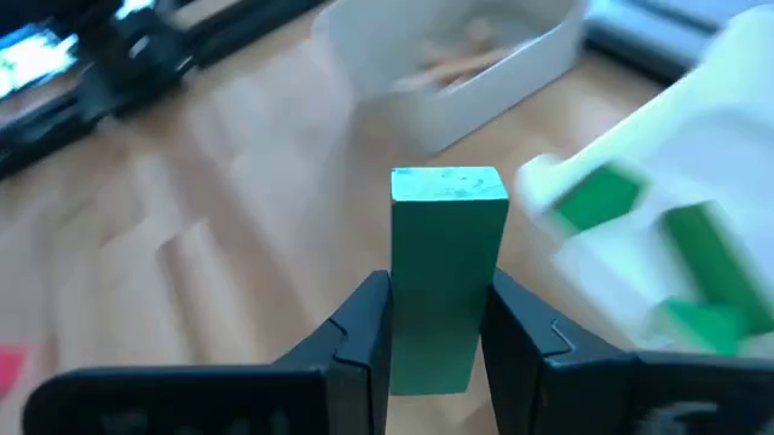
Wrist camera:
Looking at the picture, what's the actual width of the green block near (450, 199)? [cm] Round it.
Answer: 2 cm
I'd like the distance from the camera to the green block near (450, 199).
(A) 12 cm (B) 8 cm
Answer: B
